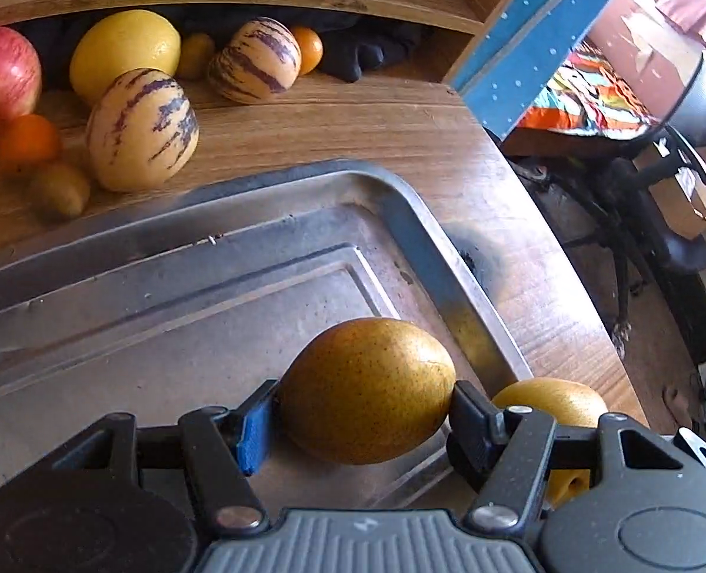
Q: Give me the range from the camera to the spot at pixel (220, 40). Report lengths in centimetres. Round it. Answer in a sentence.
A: In camera coordinates, the spot at pixel (220, 40) has a depth of 22 cm.
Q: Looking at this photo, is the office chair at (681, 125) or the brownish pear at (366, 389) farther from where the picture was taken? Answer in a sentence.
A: Comparing how far the office chair at (681, 125) and the brownish pear at (366, 389) are from the camera, the farther is the office chair.
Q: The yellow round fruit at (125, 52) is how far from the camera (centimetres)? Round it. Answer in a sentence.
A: From the look of it, the yellow round fruit at (125, 52) is 17 cm from the camera.
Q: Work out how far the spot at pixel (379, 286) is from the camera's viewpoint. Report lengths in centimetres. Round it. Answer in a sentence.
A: The camera is separated from the spot at pixel (379, 286) by 21 cm.
